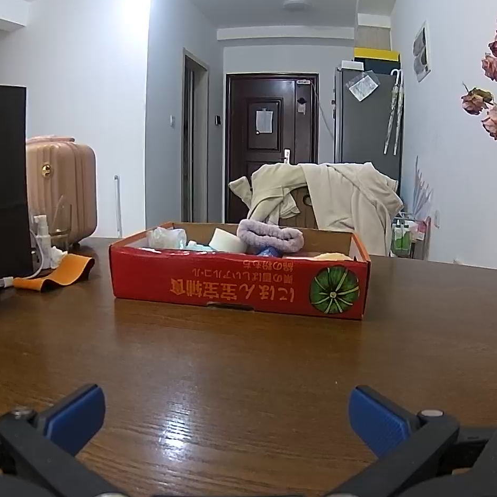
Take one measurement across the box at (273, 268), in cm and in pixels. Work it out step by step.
Physical span ≈ 31.7 cm
Opposite edges: (109, 254), (368, 277)
Span in pixels = √((368 − 109)² + (277 − 254)²) = 260 px
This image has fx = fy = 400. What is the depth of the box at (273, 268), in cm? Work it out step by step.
Depth = focal length × physical span / span in pixels = 400 × 31.7 / 260 = 48.8 cm
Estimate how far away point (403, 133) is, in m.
2.675
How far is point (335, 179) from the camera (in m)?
1.247
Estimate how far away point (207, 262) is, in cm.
46.1
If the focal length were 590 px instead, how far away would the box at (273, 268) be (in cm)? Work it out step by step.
Depth = focal length × physical span / span in pixels = 590 × 31.7 / 260 = 71.9 cm
